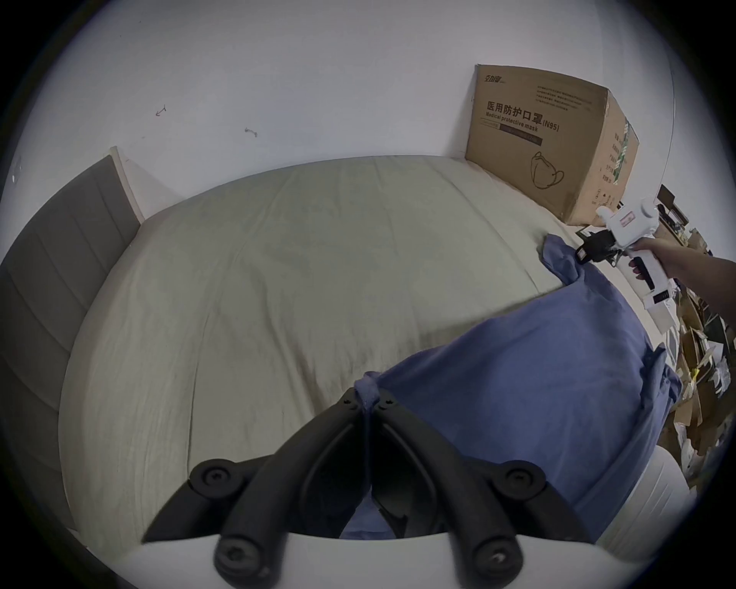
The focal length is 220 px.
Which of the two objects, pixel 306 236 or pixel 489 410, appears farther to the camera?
pixel 306 236

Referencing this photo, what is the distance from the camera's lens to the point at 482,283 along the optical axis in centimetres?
28.6

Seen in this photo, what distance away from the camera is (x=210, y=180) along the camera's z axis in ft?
2.04

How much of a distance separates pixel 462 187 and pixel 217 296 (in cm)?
64.5

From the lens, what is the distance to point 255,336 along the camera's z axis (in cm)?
23.0

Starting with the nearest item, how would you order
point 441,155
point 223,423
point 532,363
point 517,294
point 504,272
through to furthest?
point 223,423 < point 532,363 < point 517,294 < point 504,272 < point 441,155

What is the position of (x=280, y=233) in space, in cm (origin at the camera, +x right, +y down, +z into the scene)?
(-16.1, -11.4, 36.9)

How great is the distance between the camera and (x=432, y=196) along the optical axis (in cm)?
47.7

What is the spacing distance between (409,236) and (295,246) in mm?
192

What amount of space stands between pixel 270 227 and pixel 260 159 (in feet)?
1.65

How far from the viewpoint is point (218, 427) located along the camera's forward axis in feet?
0.52

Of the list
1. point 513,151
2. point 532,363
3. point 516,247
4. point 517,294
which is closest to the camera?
point 532,363

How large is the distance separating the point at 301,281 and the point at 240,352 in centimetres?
12.4

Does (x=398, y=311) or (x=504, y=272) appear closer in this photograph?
(x=398, y=311)

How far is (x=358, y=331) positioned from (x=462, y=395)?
0.13m

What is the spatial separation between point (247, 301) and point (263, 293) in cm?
2.5

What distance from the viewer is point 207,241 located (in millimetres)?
369

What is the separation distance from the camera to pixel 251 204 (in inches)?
18.47

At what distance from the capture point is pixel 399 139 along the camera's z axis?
0.74 meters

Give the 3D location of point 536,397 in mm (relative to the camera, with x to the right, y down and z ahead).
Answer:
(183, 111, 173)

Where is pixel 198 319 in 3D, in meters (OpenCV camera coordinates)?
(-0.237, 0.033, 0.243)

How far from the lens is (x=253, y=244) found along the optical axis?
0.35 metres

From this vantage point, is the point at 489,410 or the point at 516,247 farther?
the point at 516,247
